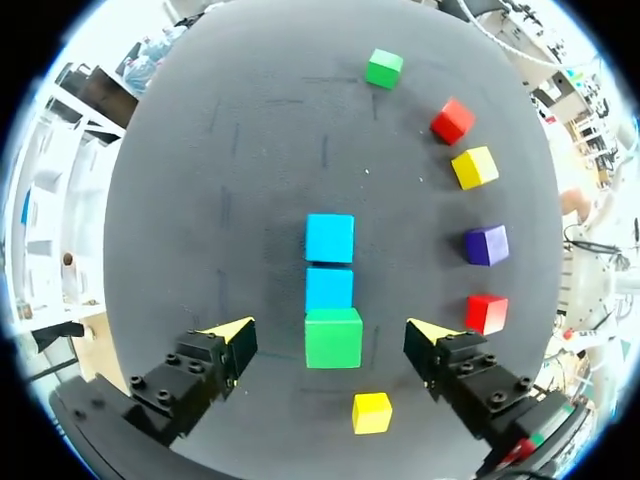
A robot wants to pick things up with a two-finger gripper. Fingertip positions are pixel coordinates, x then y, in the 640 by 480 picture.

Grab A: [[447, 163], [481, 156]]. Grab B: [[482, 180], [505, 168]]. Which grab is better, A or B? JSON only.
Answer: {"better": "A", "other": "finger_hits_object"}

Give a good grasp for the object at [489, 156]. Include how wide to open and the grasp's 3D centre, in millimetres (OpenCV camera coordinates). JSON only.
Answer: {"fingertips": [[456, 206], [477, 141]], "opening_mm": 90, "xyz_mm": [135, -72, 163]}

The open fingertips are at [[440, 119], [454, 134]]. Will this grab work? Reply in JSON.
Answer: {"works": false, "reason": "too_narrow"}

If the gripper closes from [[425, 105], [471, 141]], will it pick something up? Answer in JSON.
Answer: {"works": true}

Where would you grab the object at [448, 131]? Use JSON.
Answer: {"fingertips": [[427, 109], [467, 143]]}

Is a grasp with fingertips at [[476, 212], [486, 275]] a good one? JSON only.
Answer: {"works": true}

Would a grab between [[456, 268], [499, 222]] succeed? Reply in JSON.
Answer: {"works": true}

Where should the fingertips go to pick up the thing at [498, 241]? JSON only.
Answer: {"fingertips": [[479, 277], [480, 214]]}

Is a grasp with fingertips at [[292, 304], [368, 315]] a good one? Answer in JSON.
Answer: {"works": true}

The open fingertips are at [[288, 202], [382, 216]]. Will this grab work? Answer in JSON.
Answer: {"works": false, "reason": "off_balance"}

